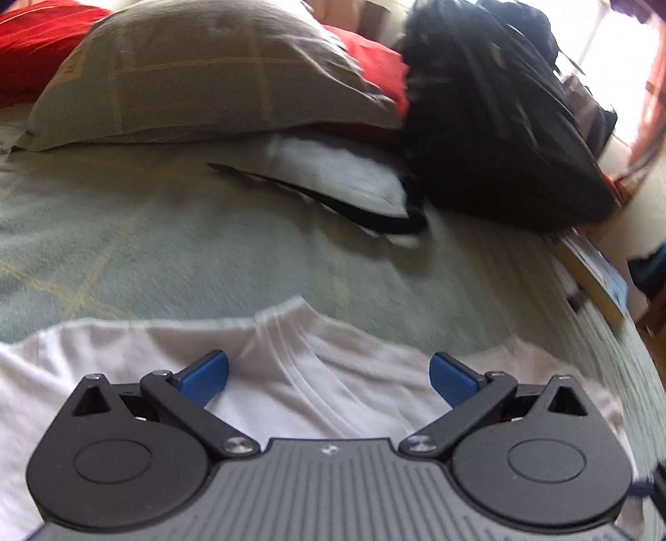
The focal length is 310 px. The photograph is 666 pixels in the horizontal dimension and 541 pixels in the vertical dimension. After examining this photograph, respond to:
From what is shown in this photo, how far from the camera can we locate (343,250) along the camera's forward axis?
0.228 meters

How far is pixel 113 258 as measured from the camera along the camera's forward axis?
158mm

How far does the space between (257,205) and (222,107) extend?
0.124 meters

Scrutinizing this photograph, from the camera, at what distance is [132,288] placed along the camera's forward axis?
0.150m

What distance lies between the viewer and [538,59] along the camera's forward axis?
0.314 metres

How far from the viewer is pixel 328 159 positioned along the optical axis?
0.336m

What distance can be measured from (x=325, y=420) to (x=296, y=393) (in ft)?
0.060

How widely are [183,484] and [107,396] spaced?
3.9 cm

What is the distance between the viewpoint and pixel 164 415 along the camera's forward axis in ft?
0.238

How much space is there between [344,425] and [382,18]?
1.656m

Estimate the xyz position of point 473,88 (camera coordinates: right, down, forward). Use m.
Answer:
(0.151, -0.203, 0.254)

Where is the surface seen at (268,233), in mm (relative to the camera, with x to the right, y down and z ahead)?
(-44, -34, 217)

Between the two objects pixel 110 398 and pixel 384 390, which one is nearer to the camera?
pixel 110 398

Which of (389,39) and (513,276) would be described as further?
(389,39)

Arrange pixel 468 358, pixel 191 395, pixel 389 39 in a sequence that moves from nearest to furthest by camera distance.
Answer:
pixel 191 395 → pixel 468 358 → pixel 389 39

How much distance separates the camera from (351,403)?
0.142m

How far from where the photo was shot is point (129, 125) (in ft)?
0.766

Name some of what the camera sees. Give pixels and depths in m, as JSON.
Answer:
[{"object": "green bedspread", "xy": [167, 249], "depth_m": 0.178}]
